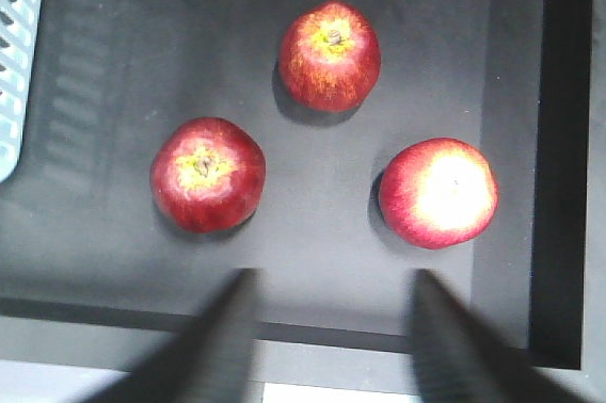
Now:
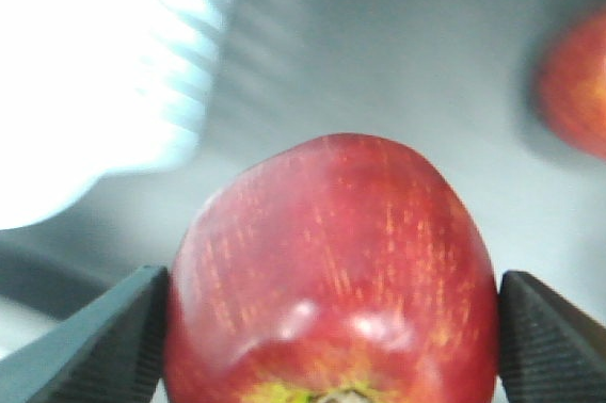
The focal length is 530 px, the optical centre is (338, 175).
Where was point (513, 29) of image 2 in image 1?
[255, 40]
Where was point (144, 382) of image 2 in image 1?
on the gripper
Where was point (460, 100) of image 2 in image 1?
[231, 96]
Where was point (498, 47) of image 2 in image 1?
[248, 54]
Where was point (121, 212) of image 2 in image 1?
out of view
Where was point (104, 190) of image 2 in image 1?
out of view
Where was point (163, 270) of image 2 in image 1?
on the gripper
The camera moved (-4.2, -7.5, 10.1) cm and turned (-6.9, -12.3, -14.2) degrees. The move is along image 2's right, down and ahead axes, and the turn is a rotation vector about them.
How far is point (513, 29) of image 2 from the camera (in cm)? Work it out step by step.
Match in image 1: (255, 40)
Lens distortion: small
Without the rotation = (255, 40) rotated by (6.9, 12.3, 14.2) degrees = (412, -32)
Disparity in x = 412 - 513 = -101 px
Pixels from centre = 412 - 338 = 74 px
Depth = (focal length · move right - pixels from centre · move ahead) / disparity = (530 · (-4.2) - 74 · 10.1) / (-101) = (-2226 - 747.4) / (-101) = -2973.4 / (-101) = 29.4 cm
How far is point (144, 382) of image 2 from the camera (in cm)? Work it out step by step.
Match in image 1: it moves with the camera, so can't triangulate
Depth by eye ≈ 10.5 cm
